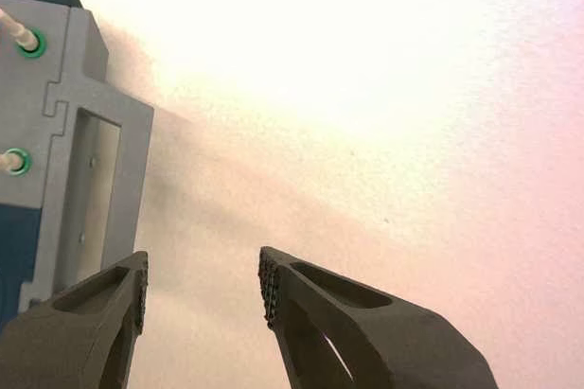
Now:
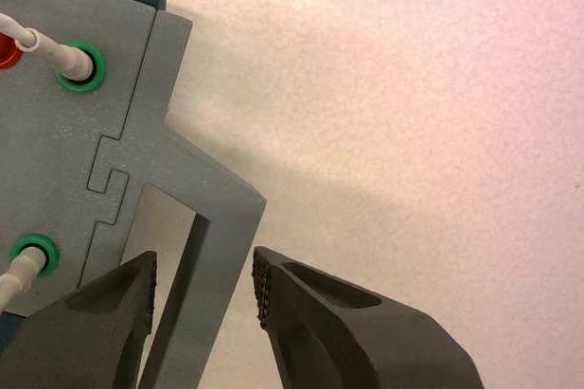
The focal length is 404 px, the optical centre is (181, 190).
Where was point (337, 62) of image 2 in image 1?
hidden
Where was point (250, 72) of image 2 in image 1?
[238, 294]
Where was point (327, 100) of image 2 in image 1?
hidden
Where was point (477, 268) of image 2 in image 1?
out of view
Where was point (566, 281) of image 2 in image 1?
out of view
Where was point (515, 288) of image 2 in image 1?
out of view
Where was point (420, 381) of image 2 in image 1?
on the gripper
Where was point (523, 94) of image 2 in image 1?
hidden
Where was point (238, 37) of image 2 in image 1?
[232, 272]
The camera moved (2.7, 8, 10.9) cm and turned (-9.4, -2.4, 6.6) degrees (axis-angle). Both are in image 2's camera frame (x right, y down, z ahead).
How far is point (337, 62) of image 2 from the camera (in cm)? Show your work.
Match in image 1: hidden, so can't triangulate
Depth by eye ≈ 19.7 cm
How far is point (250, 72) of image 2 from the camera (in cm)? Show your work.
Match in image 1: (238, 294)
Lens distortion: small
Without the rotation = (238, 294) rotated by (9.4, 2.4, -6.6) degrees = (261, 218)
Parallax in y = 218 - 72 = 146 px
Pixels from centre = 218 - 190 = 28 px
Depth = (focal length × move down - pixels from centre × move ahead) / parallax = (404 × 8 - 28 × 10.9) / 146 = (3232 - 305.2) / 146 = 2926.8 / 146 = 20.0 cm
